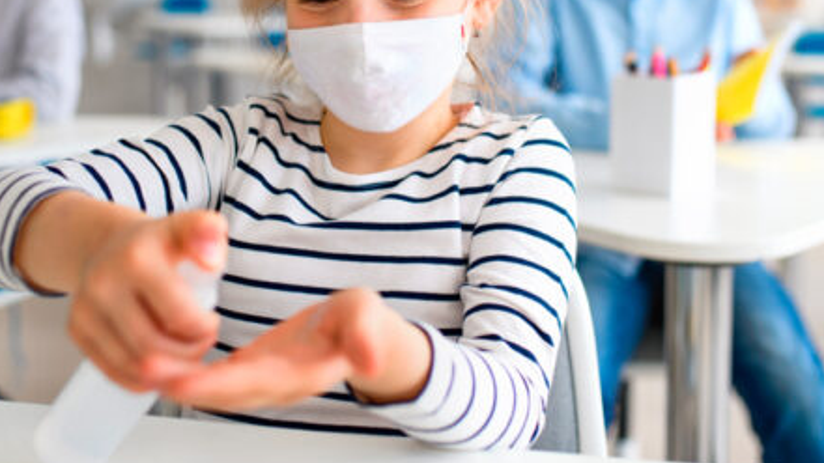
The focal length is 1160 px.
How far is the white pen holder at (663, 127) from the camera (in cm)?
134.7
